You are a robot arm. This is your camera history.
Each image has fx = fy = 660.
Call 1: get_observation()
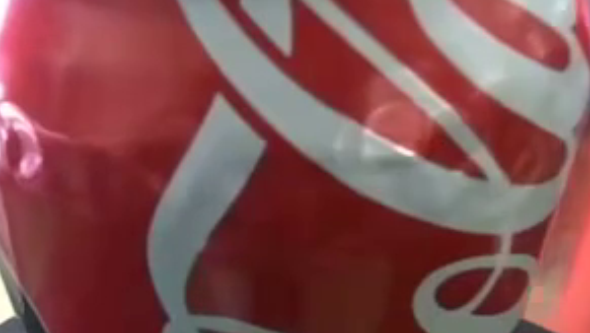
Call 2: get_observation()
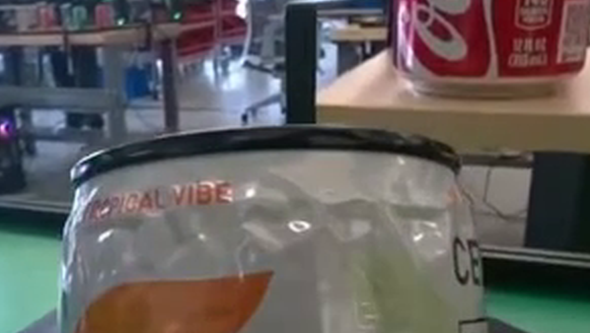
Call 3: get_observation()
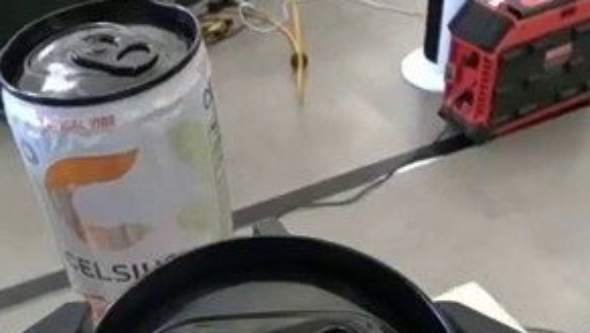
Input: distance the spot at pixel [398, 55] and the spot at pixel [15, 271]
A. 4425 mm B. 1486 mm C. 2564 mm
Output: B. 1486 mm
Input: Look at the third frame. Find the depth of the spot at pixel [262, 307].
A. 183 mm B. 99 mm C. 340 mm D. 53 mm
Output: B. 99 mm
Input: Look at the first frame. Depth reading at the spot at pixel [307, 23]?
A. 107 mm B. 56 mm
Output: B. 56 mm
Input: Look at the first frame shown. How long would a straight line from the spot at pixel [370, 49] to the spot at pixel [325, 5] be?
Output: 5 mm
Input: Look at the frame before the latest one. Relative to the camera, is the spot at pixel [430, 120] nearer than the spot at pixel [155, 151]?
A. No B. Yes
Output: A. No
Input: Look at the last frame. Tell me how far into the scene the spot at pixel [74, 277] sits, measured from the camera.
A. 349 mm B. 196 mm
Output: B. 196 mm
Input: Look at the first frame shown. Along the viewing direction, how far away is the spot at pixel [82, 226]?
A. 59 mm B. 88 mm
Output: A. 59 mm
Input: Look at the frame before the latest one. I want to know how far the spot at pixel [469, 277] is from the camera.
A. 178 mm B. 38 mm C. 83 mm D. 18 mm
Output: C. 83 mm
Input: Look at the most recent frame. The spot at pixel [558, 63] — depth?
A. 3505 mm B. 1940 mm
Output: B. 1940 mm
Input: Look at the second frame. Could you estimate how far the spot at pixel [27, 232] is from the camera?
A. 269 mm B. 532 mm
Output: B. 532 mm
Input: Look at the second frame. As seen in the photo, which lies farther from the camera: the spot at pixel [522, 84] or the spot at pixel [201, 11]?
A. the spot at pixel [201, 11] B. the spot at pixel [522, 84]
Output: A. the spot at pixel [201, 11]
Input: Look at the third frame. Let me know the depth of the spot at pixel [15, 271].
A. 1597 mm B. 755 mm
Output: A. 1597 mm
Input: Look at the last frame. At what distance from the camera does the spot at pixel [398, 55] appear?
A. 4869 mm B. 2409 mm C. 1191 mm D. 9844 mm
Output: B. 2409 mm
